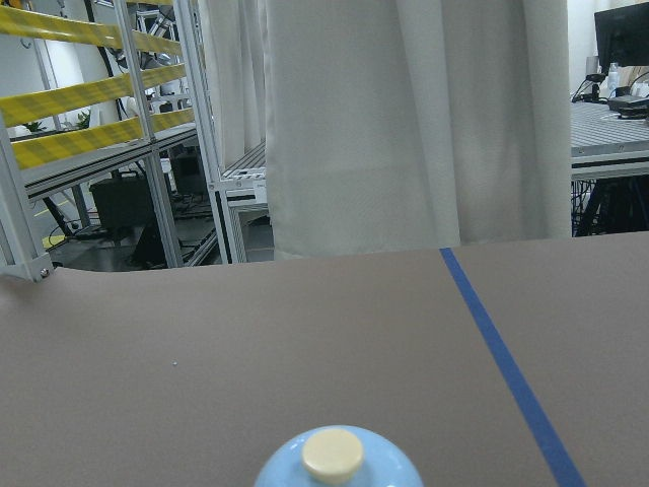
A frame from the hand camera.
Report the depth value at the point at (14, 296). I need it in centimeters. 42.3
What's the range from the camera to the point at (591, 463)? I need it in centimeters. 19.1
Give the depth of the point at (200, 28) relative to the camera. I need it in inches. 43.3
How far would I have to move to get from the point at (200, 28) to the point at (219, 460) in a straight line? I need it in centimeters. 109.8
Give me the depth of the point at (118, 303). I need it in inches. 15.5
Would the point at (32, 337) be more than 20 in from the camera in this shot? no
